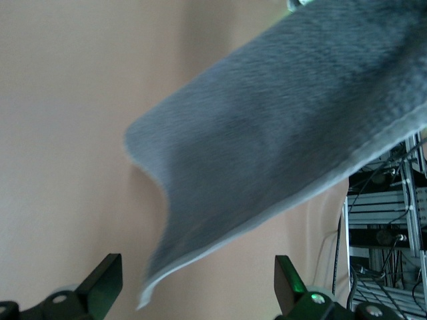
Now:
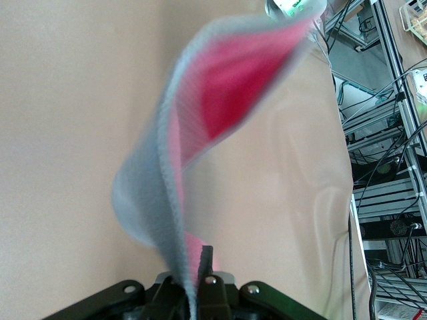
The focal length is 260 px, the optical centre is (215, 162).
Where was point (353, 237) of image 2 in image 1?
[341, 236]
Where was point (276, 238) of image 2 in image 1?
[269, 227]
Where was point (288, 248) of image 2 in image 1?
[279, 238]
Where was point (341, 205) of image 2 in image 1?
[334, 205]
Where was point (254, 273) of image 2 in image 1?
[244, 257]
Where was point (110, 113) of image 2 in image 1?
[125, 83]
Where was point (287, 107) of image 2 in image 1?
hidden
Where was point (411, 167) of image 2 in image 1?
[406, 180]
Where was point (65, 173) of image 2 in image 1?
[76, 135]
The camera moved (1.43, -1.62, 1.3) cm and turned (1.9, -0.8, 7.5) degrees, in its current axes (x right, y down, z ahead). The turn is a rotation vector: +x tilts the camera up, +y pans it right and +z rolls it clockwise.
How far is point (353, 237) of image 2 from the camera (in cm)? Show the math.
Same point in image 1: (341, 236)
Lens distortion: small
Without the rotation = (341, 236) rotated by (-1.9, 0.8, -7.5) degrees = (356, 228)
Shift in y = 228 − 237 = -9 px, too small to triangulate
Depth by eye ≈ 65.7 cm
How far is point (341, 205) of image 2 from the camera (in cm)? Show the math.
Same point in image 1: (334, 205)
Lens distortion: small
Without the rotation = (334, 205) rotated by (-1.9, 0.8, -7.5) degrees = (344, 198)
Shift in y = 198 − 205 = -7 px, too small to triangulate
Depth by eye ≈ 66.9 cm
